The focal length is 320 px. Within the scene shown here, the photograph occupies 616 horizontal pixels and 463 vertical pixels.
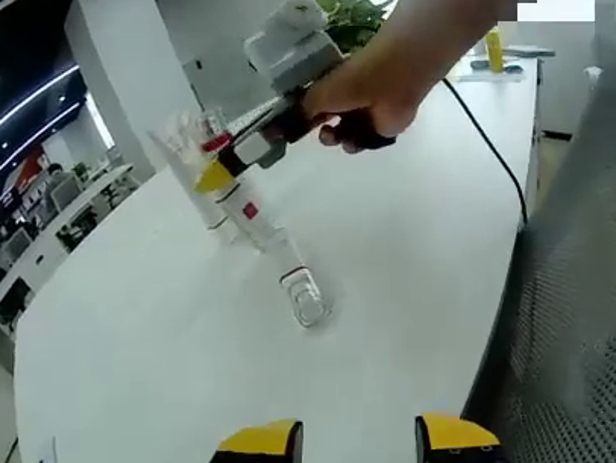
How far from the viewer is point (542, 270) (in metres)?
0.189

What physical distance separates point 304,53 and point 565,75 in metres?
2.272

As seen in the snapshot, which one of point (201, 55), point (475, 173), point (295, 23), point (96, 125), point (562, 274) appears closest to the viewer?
point (562, 274)

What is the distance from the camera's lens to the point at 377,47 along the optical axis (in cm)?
21.3

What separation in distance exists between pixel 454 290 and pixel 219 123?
336 mm

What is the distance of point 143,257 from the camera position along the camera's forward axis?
1.707 feet

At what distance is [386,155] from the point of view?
18.17 inches

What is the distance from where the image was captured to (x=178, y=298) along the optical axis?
1.199 feet

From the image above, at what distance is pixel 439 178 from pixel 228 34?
3284mm

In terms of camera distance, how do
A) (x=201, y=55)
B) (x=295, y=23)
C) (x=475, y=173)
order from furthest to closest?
(x=201, y=55), (x=475, y=173), (x=295, y=23)

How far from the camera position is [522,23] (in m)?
1.413

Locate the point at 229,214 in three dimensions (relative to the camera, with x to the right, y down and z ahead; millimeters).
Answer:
(-84, -19, 338)

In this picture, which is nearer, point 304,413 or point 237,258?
point 304,413

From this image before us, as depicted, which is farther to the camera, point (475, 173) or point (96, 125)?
point (96, 125)

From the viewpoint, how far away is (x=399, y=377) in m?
0.186

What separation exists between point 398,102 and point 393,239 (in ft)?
0.431

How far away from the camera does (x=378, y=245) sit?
30.2 centimetres

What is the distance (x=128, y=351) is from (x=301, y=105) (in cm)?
32.8

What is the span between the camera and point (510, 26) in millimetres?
1478

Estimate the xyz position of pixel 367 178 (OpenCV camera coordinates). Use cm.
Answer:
(7.9, -7.2, 42.2)

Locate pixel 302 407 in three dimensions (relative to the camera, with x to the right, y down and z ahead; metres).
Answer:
(-0.007, 0.119, 0.195)

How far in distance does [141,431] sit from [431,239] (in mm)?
327

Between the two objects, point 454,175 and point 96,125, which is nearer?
point 454,175
